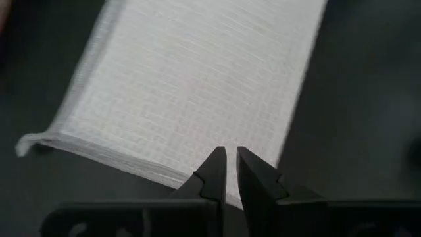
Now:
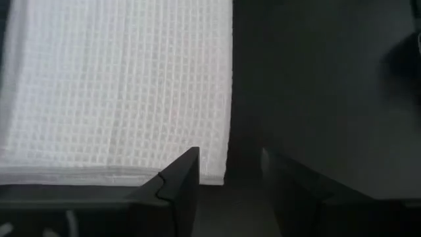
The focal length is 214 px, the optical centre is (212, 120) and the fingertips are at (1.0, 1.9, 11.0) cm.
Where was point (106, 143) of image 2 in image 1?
[162, 143]
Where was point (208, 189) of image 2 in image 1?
[231, 208]
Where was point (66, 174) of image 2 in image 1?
[118, 159]
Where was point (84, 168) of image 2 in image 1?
[136, 159]
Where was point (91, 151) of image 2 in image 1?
[147, 146]
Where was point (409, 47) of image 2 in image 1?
out of view
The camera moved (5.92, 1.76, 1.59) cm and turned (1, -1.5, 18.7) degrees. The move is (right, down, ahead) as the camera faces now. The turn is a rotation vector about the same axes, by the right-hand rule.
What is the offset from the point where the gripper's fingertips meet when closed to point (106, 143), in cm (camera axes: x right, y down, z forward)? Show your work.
In image 1: (162, 143)
Lens distortion: small
With the camera's turn undone = (162, 143) rotated by (-1, 1.5, -18.7) degrees = (178, 160)
Shift in x = 178 − 106 = 72 px
Pixels from centre = 178 − 212 = -34 px
Depth = (focal length × move right − pixels from centre × move ahead) ÷ shift = (214 × 5.92 − (-34) × 1.59) ÷ 72 = (1266.88 − (-54.06)) ÷ 72 = 1320.94 ÷ 72 = 18.3 cm
Right of the camera = (x − centre x) × depth ÷ focal length = (106 − 212) × 18.3 ÷ 214 = -9.1 cm
Down from the camera = (y − centre y) × depth ÷ focal length = (143 − 120) × 18.3 ÷ 214 = 2.0 cm
Offset = (right, down, depth) − fingertips = (-9.1, 2.0, 18.3) − (1.0, 1.9, 11.0) = (-10.1, 0.1, 7.3) cm
If I closed now, would that point be between the fingertips? no
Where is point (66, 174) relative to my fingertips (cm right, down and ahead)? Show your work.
In image 1: (118, 159)
Lens distortion: small
With the camera's turn undone = (118, 159) rotated by (-1, 1.5, -18.7) degrees = (142, 189)
Shift in x = 142 − 66 = 76 px
Pixels from centre = 142 − 212 = -70 px
Depth = (focal length × move right − pixels from centre × move ahead) ÷ shift = (214 × 5.92 − (-70) × 1.59) ÷ 76 = (1266.88 − (-111.3)) ÷ 76 = 1378.18 ÷ 76 = 18.1 cm
Right of the camera ≈ -12.5 cm
Down from the camera ≈ 4.7 cm
Offset = (right, down, depth) − fingertips = (-12.5, 4.7, 18.1) − (1.0, 1.9, 11.0) = (-13.5, 2.8, 7.1) cm
If I closed now, would that point be between the fingertips? no
